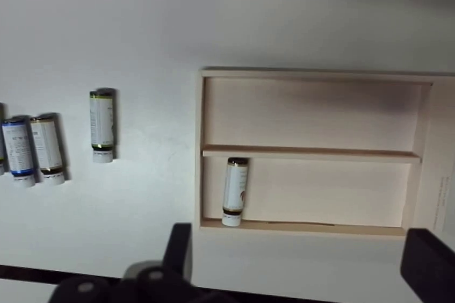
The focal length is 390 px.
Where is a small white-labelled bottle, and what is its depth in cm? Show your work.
Location: (237, 165)
Edge pixels: (230, 226), (238, 158)
Apparent span = √((238 - 230)² + (226 - 158)²) = 68 px
True span ≈ 8.2 cm
Distance from the camera = focal length · true span / apparent span = 390 · 8.2 / 68 = 47.0 cm
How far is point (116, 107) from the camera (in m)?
0.448
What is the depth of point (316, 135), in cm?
45.2
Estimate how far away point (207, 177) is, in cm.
46.4
